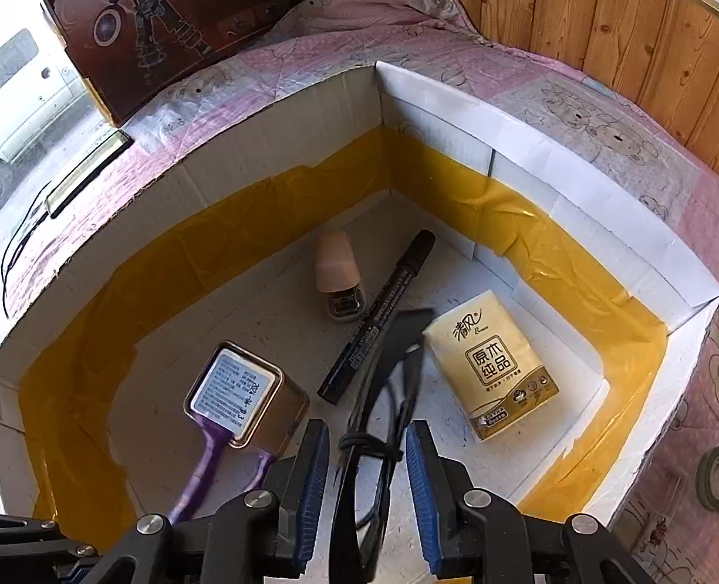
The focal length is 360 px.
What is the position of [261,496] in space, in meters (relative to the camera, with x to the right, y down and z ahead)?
(-0.024, 0.048, 0.074)

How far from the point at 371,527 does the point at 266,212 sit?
0.195 m

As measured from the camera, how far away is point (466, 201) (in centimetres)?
21.2

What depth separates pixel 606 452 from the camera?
110 millimetres

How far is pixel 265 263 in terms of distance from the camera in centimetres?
24.7

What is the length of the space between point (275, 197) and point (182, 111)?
14.91 inches

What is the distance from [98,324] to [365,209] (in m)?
0.205

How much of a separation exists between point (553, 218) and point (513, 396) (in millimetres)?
95

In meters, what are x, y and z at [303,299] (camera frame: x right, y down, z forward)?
(-0.039, 0.005, 0.249)

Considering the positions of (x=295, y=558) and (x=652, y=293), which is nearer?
(x=295, y=558)

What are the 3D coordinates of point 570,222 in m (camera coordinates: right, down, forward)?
(0.102, -0.037, 0.153)

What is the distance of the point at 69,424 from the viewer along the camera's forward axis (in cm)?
17.4

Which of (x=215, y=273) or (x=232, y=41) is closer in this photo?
(x=215, y=273)

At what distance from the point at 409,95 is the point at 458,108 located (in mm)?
35

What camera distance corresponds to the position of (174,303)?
0.211 m

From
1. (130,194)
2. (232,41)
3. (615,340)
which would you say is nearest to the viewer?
(615,340)

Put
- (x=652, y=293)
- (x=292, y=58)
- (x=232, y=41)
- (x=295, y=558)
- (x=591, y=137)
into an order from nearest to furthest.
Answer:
(x=295, y=558), (x=652, y=293), (x=591, y=137), (x=292, y=58), (x=232, y=41)

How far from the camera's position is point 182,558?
57 mm

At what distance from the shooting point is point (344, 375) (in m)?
0.209

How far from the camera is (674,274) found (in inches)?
4.36

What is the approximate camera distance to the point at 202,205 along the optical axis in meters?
0.182

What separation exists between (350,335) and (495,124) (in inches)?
6.02

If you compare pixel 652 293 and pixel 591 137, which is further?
pixel 591 137
